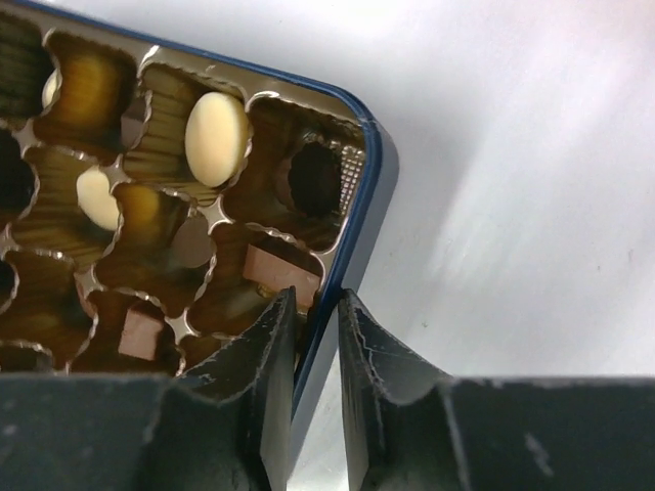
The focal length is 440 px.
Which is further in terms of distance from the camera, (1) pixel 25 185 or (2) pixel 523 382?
(1) pixel 25 185

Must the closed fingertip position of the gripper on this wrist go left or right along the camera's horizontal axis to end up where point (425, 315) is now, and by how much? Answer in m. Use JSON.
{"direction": "right", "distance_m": 0.044}

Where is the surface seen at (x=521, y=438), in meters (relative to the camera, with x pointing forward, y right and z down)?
(0.031, 0.014, 0.014)

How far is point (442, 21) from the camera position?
172 millimetres

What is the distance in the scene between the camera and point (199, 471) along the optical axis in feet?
0.142

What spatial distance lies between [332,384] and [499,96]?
13.7 centimetres

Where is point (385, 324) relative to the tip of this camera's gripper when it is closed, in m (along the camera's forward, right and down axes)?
(0.039, 0.028, 0.016)

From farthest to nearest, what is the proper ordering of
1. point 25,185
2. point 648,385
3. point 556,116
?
point 25,185 → point 556,116 → point 648,385

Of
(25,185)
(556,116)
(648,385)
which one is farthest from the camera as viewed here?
(25,185)

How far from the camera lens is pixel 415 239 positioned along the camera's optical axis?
7.18 inches

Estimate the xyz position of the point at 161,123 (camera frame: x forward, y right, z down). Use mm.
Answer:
(165, -63, -46)

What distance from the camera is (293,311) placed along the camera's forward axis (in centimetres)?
12.6

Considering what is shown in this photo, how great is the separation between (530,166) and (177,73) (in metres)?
0.135

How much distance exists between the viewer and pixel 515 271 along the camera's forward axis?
0.173 m

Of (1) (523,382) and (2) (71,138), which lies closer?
(1) (523,382)

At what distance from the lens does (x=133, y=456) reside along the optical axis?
30 mm

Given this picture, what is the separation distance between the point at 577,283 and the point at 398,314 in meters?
0.069

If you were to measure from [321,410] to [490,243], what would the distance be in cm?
10.3

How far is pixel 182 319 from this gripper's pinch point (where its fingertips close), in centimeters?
5.1

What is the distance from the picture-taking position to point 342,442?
7.75 inches

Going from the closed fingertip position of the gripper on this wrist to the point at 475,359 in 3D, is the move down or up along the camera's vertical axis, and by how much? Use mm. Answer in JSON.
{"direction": "down", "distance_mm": 29}

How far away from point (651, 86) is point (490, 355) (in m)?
0.114

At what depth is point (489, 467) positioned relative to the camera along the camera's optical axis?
0.030 metres

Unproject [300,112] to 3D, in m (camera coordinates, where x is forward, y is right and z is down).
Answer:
(0.154, -0.009, -0.047)

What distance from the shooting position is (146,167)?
0.169m

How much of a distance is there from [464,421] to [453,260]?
153 mm
